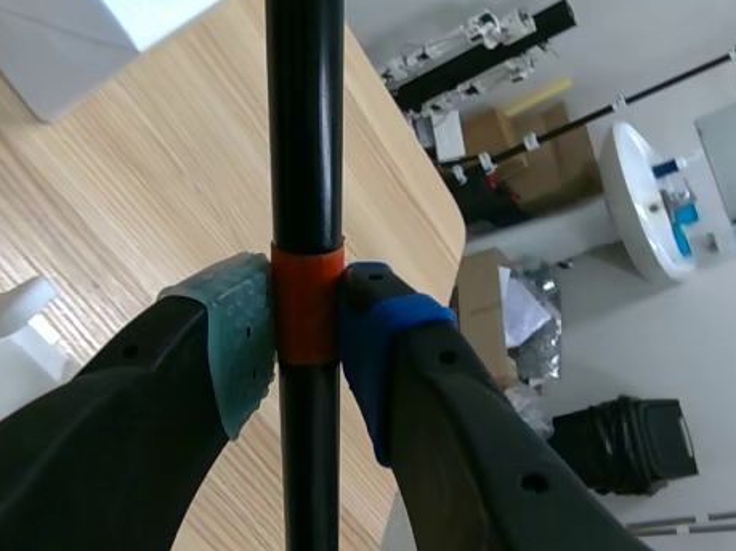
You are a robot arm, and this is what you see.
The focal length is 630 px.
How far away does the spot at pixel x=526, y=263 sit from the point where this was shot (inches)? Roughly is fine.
93in
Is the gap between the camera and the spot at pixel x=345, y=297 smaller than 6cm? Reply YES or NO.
NO
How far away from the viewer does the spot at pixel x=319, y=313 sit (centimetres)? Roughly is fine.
12cm
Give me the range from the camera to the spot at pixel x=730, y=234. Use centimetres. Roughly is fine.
225cm
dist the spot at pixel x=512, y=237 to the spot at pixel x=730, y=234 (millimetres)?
776mm
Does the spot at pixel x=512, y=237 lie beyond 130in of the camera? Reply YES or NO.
NO
